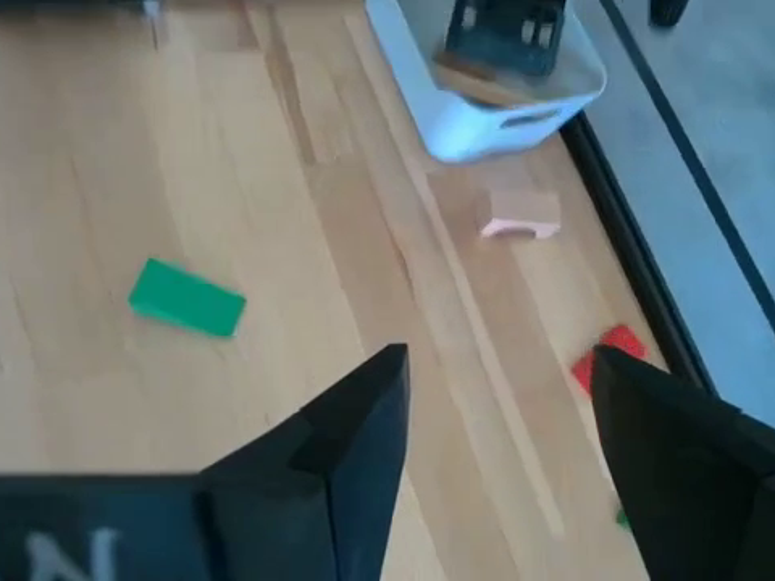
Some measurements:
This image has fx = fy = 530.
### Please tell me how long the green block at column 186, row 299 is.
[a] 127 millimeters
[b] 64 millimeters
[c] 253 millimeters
[b]

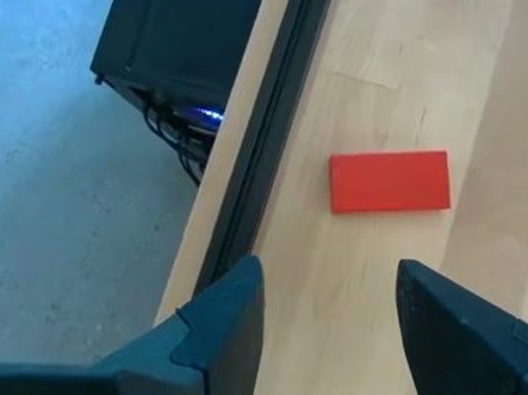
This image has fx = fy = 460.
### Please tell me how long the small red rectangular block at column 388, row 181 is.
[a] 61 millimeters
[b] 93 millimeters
[a]

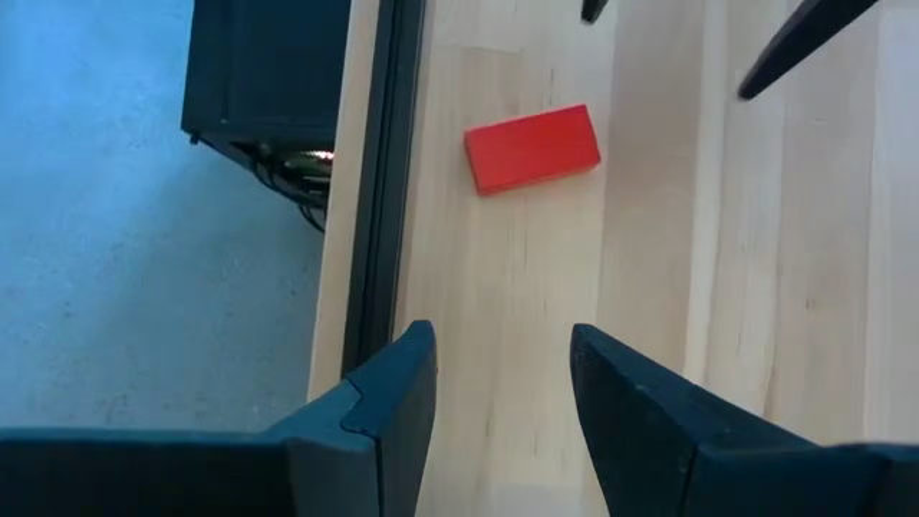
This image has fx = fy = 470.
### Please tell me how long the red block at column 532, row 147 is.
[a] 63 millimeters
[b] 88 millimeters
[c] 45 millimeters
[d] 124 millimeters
[a]

